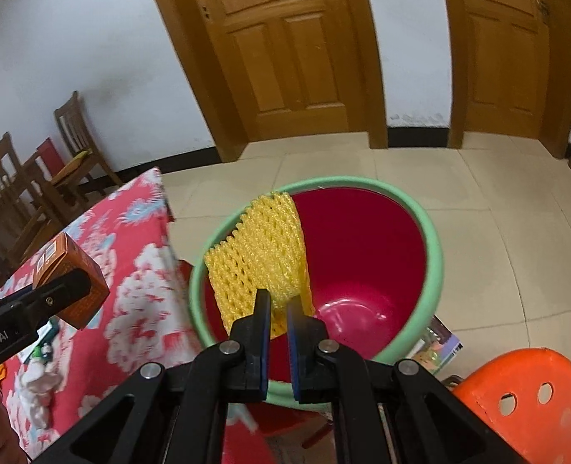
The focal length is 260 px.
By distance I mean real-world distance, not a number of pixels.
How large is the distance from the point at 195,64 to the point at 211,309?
1.320m

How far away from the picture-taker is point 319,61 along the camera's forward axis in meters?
1.153

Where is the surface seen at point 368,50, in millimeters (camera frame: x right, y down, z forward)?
(375, -799, 884)

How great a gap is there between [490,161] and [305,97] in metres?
1.099

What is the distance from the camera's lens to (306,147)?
141.7cm

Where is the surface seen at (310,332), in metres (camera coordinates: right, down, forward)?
(0.009, 0.036, 0.087)

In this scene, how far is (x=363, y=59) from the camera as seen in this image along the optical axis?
92.5cm

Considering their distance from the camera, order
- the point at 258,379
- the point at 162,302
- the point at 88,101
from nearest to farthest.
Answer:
the point at 258,379 → the point at 162,302 → the point at 88,101

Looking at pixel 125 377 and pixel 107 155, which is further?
pixel 107 155

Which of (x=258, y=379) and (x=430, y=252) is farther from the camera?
(x=430, y=252)

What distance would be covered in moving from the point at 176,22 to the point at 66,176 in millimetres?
1259

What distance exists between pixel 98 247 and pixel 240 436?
32.5 cm

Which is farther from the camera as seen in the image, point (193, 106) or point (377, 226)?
point (193, 106)

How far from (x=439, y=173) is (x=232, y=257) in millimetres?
1197

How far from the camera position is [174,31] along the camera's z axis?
91.9 centimetres

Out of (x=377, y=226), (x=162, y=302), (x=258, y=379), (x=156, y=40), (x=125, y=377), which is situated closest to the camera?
(x=258, y=379)

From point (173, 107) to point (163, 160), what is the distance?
1.458ft

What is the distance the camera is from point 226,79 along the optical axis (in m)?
1.312

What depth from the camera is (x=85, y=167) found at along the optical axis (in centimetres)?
135.7

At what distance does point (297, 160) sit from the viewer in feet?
4.425

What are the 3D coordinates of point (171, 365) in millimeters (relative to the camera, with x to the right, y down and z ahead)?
(-89, 105, 168)

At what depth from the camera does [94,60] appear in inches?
40.62

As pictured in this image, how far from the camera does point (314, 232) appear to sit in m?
0.355
